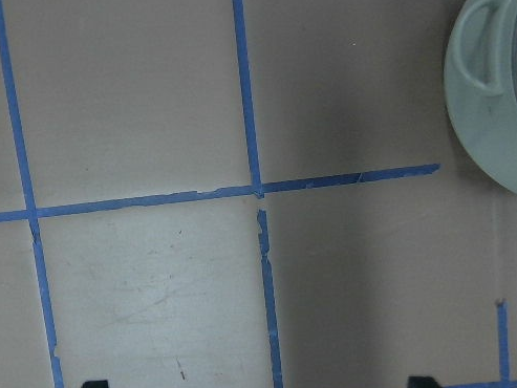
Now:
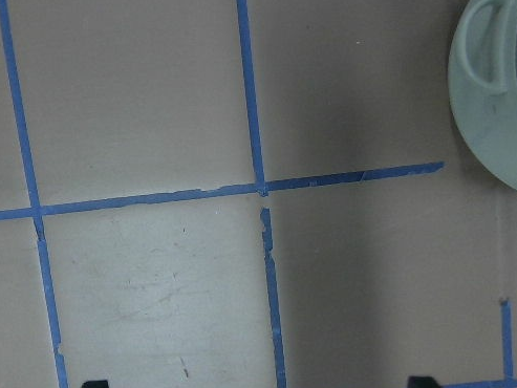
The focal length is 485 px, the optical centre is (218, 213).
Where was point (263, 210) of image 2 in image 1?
[260, 212]
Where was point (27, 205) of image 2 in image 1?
[23, 207]
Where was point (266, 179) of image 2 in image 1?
[263, 181]
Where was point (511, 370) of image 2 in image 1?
[507, 372]
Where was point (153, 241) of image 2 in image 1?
[149, 243]
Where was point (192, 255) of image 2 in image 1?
[188, 257]
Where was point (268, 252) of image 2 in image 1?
[265, 254]
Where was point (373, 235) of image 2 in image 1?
[370, 237]
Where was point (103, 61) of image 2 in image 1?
[99, 62]
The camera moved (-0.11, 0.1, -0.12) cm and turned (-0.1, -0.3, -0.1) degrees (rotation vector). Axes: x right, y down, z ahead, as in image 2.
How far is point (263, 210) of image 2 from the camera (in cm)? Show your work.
Same point in image 1: (260, 212)
Lens distortion: small
Corrected for the turn = (260, 212) rotated by (0.1, 0.3, 0.1) degrees = (263, 211)
Parallax in y = 211 - 210 = 1 px, too small to triangulate
Estimated depth ≈ 49.9 cm
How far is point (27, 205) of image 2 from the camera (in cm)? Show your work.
Same point in image 1: (23, 207)
Lens distortion: small
Corrected for the turn = (23, 207) rotated by (0.1, 0.3, 0.1) degrees = (26, 206)
Parallax in x = 26 - 27 = -1 px, too small to triangulate
Estimated depth ≈ 50.8 cm
